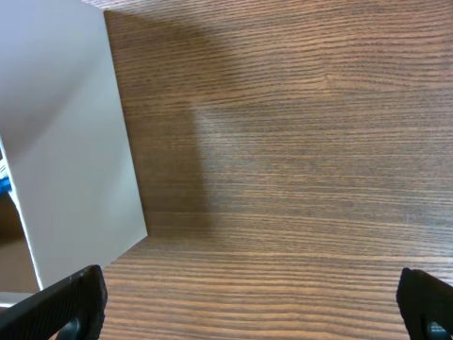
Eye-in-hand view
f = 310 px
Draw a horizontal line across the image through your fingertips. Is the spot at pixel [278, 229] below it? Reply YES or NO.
NO.
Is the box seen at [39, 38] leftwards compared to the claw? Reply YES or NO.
YES.
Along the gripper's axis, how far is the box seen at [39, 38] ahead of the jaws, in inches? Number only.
4.6
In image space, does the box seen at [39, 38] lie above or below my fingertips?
Above.
